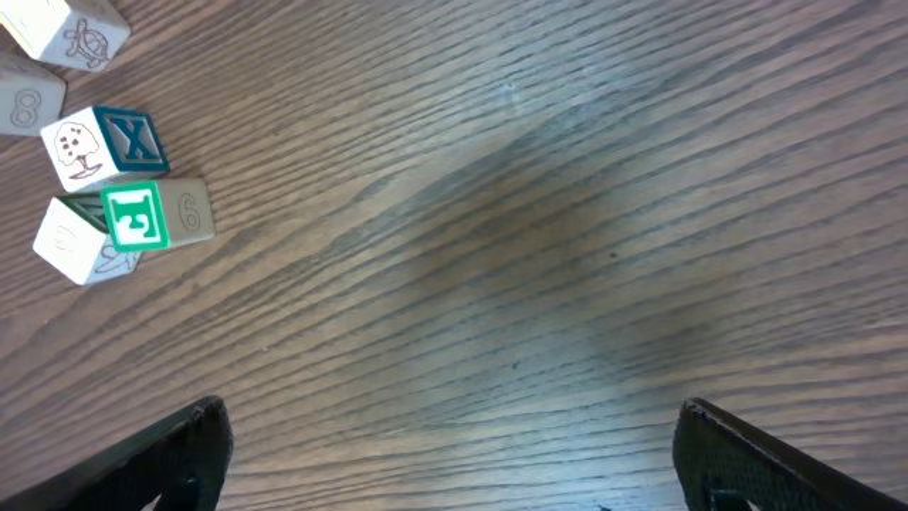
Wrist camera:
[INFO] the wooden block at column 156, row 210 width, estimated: 3 cm
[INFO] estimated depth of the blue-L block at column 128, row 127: 21 cm
